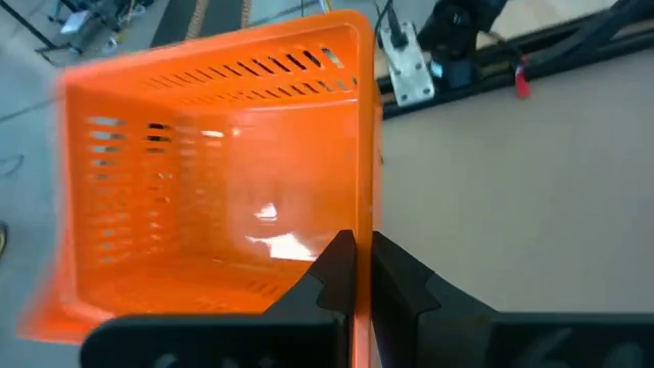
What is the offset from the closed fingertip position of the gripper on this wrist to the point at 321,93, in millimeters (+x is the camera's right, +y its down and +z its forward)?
(-14, -65, 54)

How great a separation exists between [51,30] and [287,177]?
145.07 inches

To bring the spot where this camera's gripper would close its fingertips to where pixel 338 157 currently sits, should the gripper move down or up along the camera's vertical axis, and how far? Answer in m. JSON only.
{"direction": "up", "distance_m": 0.034}

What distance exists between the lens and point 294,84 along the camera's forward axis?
0.154m

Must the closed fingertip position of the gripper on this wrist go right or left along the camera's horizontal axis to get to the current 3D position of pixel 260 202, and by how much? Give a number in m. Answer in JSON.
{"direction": "left", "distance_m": 0.050}

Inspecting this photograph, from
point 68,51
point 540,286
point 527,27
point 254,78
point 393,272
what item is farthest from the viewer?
point 68,51

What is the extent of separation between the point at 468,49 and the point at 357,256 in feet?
1.259

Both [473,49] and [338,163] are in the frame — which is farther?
[473,49]

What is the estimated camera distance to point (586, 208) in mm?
321

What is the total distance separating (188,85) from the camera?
16.1cm

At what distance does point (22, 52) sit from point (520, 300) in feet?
13.309

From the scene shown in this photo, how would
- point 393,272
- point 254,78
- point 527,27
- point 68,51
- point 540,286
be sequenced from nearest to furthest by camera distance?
1. point 393,272
2. point 254,78
3. point 540,286
4. point 527,27
5. point 68,51

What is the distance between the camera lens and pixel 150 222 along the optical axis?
194 mm

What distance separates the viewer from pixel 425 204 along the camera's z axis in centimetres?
37.7

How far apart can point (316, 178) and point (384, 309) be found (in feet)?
0.357

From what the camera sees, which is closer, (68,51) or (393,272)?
(393,272)

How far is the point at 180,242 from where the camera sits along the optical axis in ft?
0.680

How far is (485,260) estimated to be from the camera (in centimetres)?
32.6

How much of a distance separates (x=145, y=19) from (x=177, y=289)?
350.2 cm

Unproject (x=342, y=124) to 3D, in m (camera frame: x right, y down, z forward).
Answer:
(0.007, -0.033, 0.173)

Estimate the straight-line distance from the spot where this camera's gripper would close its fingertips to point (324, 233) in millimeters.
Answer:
68

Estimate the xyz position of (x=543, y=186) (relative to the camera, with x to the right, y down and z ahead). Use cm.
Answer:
(22.4, -0.1, 34.5)

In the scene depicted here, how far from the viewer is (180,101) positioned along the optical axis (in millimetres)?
188

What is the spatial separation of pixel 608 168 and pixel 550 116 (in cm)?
8.5

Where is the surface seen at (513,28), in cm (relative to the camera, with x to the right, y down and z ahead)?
(25.8, -22.3, 46.0)

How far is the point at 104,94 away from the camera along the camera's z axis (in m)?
0.170

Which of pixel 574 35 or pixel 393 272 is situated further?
pixel 574 35
